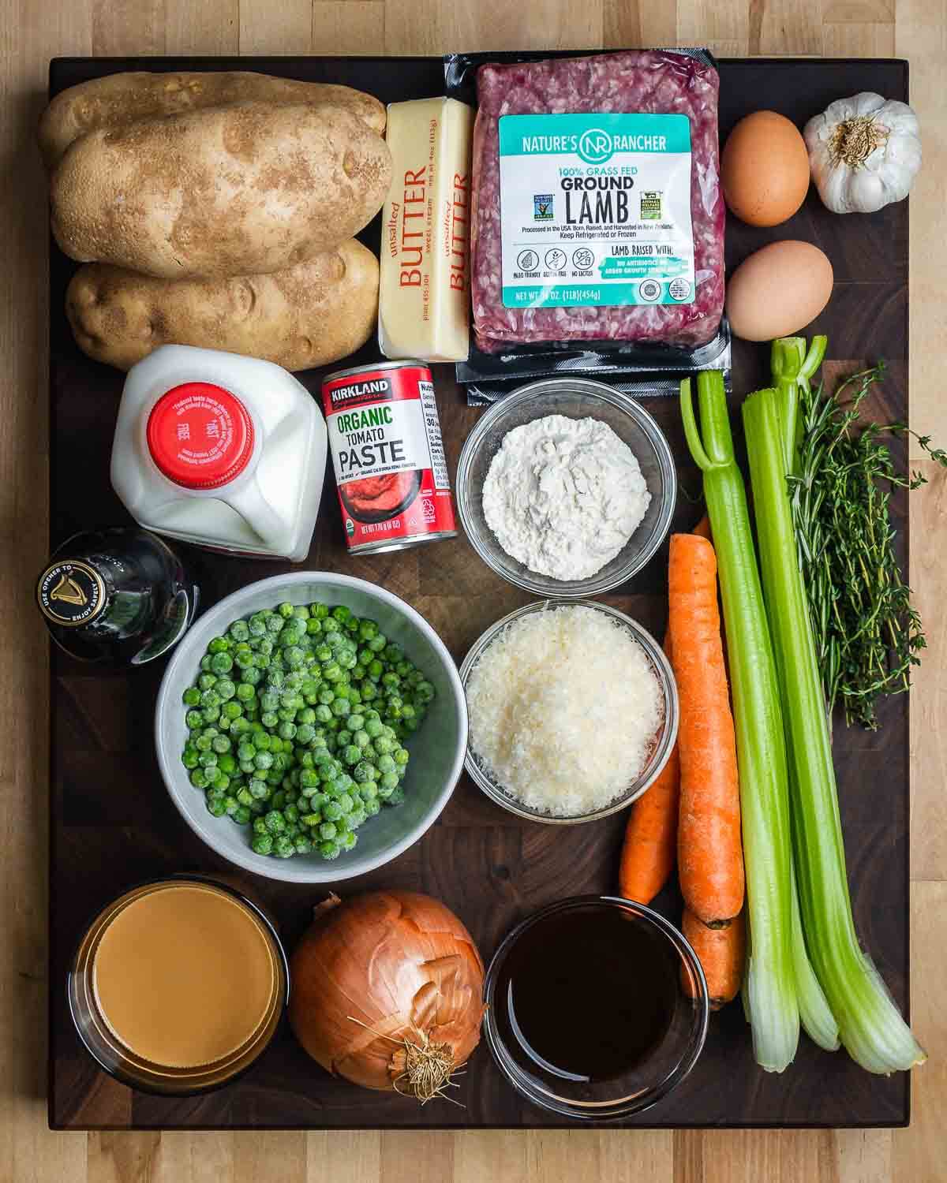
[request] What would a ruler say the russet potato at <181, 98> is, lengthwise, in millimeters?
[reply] 152 mm
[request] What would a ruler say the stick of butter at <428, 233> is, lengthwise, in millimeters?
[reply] 122 mm
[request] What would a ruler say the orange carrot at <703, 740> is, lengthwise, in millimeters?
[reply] 186 mm
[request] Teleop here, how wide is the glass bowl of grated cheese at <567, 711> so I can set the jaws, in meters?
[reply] 0.105 m
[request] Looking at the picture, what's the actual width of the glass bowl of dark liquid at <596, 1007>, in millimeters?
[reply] 105 mm
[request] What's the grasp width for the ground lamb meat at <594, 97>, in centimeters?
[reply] 11.6 cm
